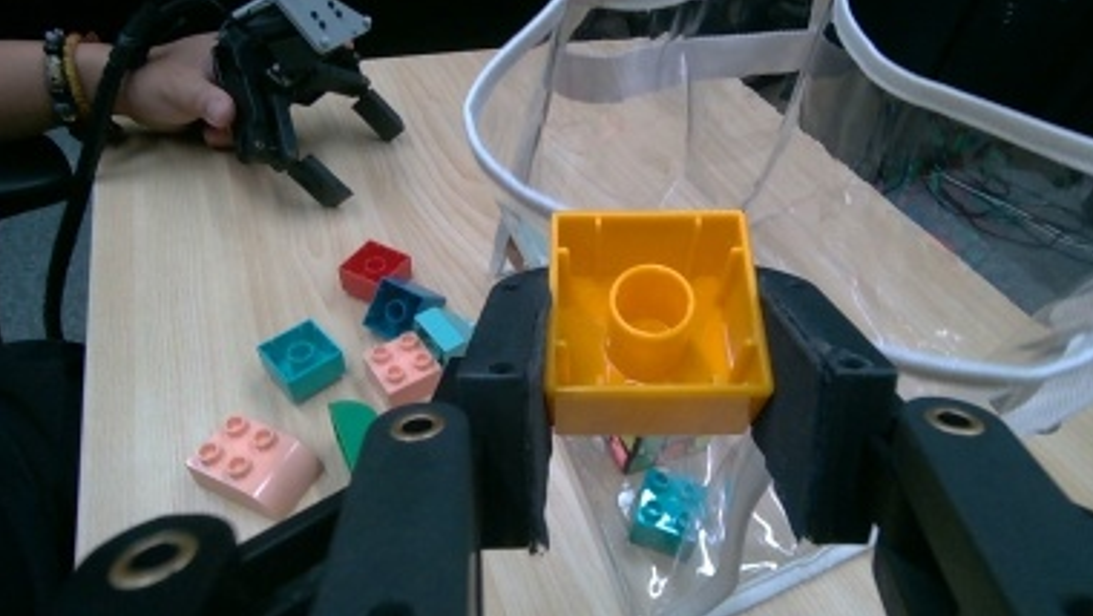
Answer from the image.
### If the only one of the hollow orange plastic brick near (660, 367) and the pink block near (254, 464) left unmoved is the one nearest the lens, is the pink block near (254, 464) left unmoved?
no

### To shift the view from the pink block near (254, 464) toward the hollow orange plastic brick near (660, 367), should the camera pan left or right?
right

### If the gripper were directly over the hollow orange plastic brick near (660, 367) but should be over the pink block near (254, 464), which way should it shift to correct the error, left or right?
left

